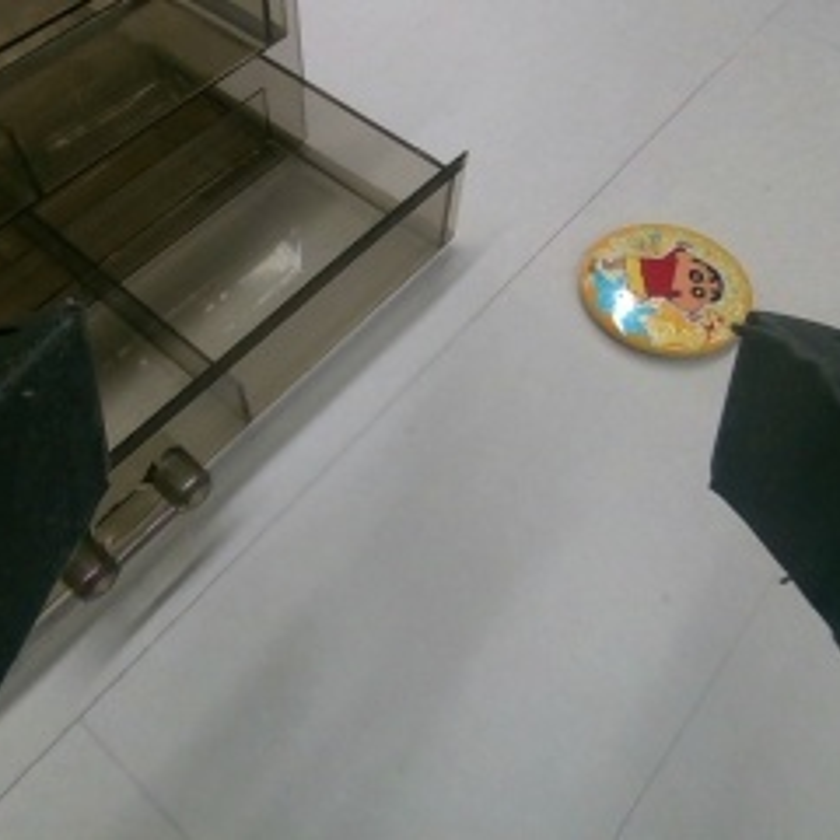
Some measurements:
What depth would a depth sensor at the camera report for the round badge seen at 666,288, in cm?
=> 19.6 centimeters
For my lab report, what is the width of the round badge seen at 666,288, in cm?
=> 4.3 centimeters
